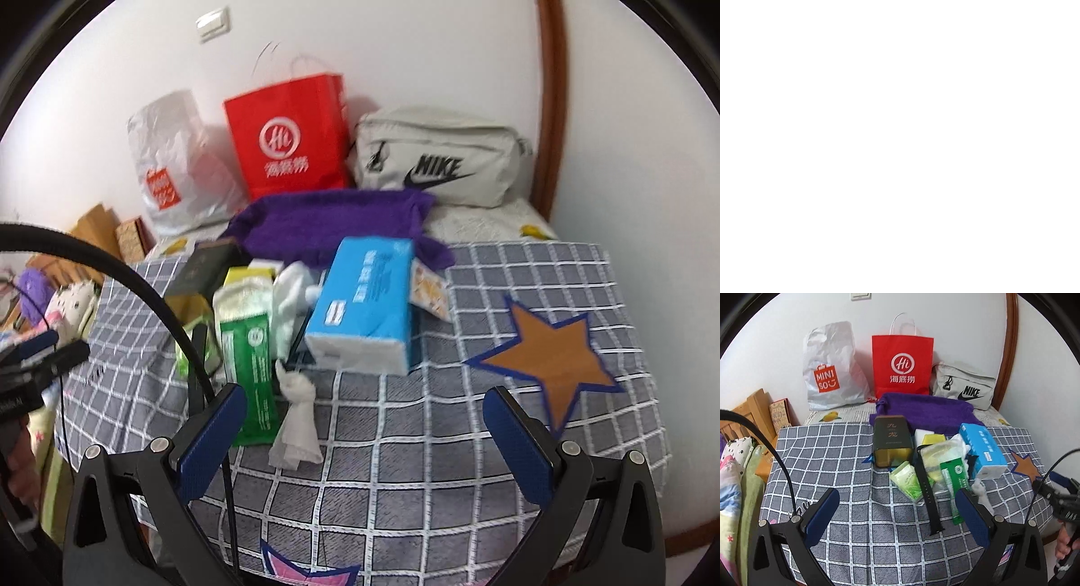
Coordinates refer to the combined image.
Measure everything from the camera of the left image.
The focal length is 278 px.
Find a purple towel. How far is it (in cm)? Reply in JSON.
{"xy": [333, 221], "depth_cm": 48.1}
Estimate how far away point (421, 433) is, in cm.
20.4
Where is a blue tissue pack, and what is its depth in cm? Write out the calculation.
Location: (363, 301)
Opposite edges: (316, 302), (410, 307)
Size in pixels = sqrt((410 - 316)**2 + (307 - 302)**2) = 94 px
Real size ~ 8.8 cm
Depth = focal length * real size / size in pixels = 278 * 8.8 / 94 = 26.0 cm
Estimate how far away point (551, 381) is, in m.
0.222
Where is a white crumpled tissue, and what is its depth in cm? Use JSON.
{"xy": [297, 424], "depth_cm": 21.4}
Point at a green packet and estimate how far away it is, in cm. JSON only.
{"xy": [252, 370], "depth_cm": 24.4}
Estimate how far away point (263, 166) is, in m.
0.506
